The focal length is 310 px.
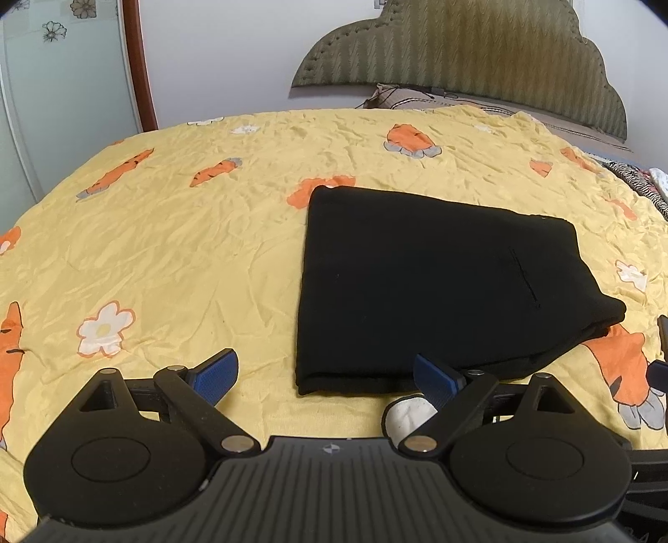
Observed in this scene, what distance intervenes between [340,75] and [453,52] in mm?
544

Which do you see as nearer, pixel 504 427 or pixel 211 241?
pixel 504 427

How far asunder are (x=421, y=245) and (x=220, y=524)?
247 mm

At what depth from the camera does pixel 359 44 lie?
1060mm

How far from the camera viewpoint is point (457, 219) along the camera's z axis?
0.915ft

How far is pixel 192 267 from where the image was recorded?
27.2 centimetres

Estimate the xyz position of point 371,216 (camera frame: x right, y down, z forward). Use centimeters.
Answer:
(3.9, -6.1, 28.9)

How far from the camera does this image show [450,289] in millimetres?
218

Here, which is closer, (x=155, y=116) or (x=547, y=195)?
(x=547, y=195)

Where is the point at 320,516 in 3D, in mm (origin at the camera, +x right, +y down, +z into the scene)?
(-2, 40, 42)

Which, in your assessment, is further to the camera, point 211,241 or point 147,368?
point 211,241

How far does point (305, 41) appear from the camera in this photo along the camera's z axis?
1.074m

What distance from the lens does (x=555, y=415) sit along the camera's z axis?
0.200 feet

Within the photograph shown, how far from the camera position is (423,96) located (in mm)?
1008

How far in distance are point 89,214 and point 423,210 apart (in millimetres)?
469

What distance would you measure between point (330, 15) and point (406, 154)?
3.598 feet

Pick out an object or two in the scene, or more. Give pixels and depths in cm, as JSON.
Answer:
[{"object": "bed", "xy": [167, 234], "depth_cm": 31.6}, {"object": "black pants", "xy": [439, 288], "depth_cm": 21.9}]

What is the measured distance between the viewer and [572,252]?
244 millimetres
